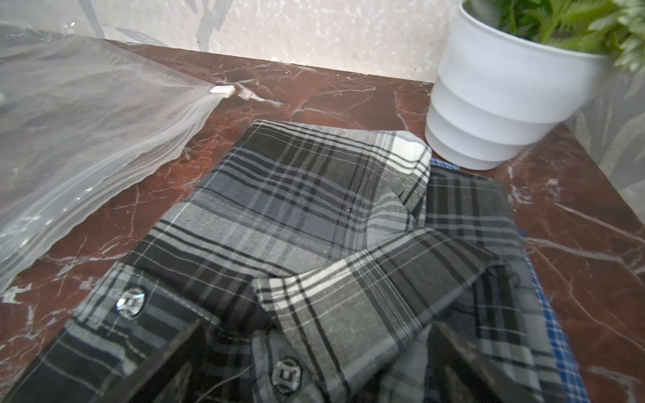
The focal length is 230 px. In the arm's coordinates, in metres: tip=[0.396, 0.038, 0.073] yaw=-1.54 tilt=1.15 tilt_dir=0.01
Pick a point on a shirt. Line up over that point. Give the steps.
Shirt: pixel (313, 209)
Going straight down, the gripper lands at: (317, 337)
Offset right in the image ≈ -0.003 m
Offset up in the image ≈ 0.076 m
Image right, in the arm's axes = (cos(yaw), sin(yaw)) = (cos(-1.54), sin(-1.54)) = (0.031, -1.000)
Image up, in the arm's axes = (-sin(yaw), cos(yaw)) = (1.000, 0.031)
Move = offset right * image right + offset up * image up = -0.003 * (0.031, -1.000) + 0.076 * (1.000, 0.031) = (0.076, 0.005) m
Target = tip + move = (0.396, 0.038) + (0.076, 0.005) = (0.472, 0.043) m
Distance to move = sqrt(0.076^2 + 0.005^2) = 0.076 m
Lined up to begin with (within 0.02 m)? 0.076 >= 0.02, so no
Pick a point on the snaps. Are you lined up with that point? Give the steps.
Snaps: pixel (129, 303)
Going straight down, the gripper lands at: (317, 337)
Offset right in the image ≈ -0.092 m
Offset up in the image ≈ 0.013 m
Image right, in the arm's axes = (cos(yaw), sin(yaw)) = (cos(-1.54), sin(-1.54)) = (0.031, -1.000)
Image up, in the arm's axes = (-sin(yaw), cos(yaw)) = (1.000, 0.031)
Move = offset right * image right + offset up * image up = -0.092 * (0.031, -1.000) + 0.013 * (1.000, 0.031) = (0.010, 0.092) m
Target = tip + move = (0.396, 0.038) + (0.010, 0.092) = (0.406, 0.130) m
Distance to move = sqrt(0.010^2 + 0.092^2) = 0.093 m
Lined up (within 0.02 m)? 0.093 >= 0.02, so no
